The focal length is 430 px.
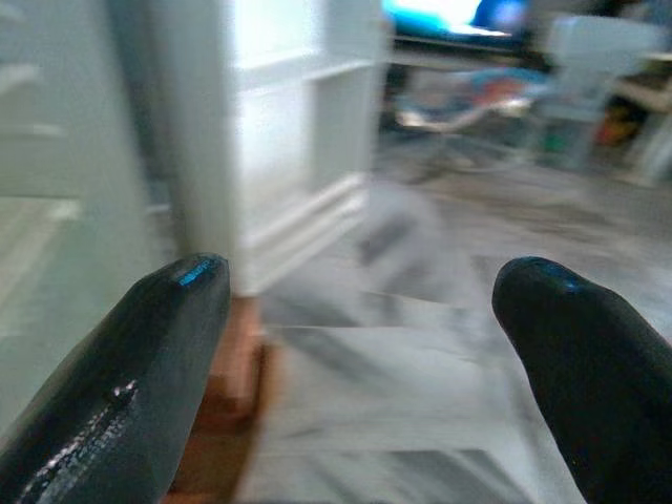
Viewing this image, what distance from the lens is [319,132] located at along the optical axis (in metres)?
0.762

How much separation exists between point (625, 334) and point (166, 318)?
0.240ft

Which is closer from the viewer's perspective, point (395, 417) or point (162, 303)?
point (162, 303)

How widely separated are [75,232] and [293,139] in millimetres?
350

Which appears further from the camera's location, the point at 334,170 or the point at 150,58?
the point at 334,170

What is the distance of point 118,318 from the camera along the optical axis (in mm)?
68

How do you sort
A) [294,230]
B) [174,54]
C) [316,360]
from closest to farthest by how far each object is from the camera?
[174,54]
[294,230]
[316,360]

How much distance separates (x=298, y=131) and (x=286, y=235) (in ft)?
0.596

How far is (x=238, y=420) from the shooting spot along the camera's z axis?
828 millimetres

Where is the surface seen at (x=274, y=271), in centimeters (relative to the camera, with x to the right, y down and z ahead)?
(-11.5, 3.8, 77.2)

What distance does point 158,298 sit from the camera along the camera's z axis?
0.237 ft

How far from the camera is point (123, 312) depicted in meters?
0.069

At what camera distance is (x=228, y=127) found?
573mm

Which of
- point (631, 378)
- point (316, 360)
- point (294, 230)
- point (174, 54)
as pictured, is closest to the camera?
point (631, 378)

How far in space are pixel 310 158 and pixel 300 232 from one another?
0.136 meters

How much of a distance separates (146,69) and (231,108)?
0.106 metres

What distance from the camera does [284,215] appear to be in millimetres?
759

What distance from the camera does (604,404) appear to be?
2.69 inches

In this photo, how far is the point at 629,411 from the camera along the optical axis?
6.3cm

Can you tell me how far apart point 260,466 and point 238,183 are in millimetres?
551

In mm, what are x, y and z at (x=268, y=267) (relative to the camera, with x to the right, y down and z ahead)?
(-124, 29, 758)

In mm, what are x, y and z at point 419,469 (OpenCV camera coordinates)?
(160, 432, 842)
